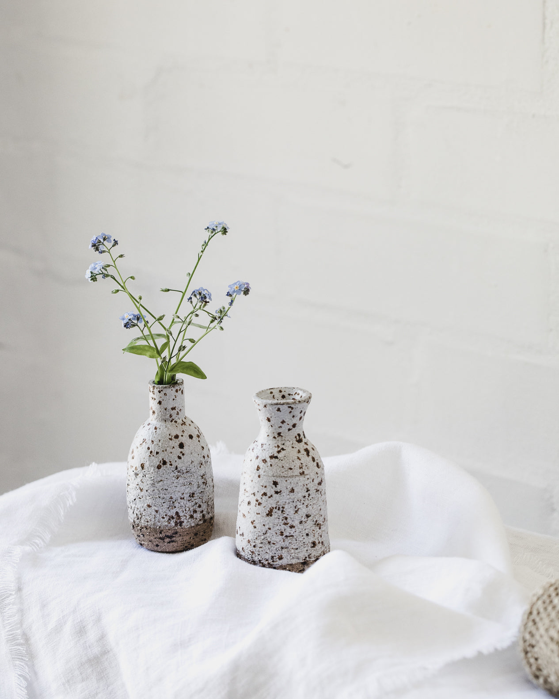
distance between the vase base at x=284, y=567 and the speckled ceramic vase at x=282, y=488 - 5.4 centimetres.
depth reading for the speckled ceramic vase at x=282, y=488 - 76.1 centimetres.
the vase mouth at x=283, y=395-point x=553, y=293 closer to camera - The vase mouth at x=283, y=395.
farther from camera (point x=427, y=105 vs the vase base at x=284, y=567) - Point x=427, y=105.
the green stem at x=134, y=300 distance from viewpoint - 78.2 centimetres.
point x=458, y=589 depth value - 70.3 centimetres.
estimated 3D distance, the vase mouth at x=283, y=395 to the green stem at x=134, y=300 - 11.8 centimetres.
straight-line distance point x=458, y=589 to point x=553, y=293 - 35.7 centimetres.
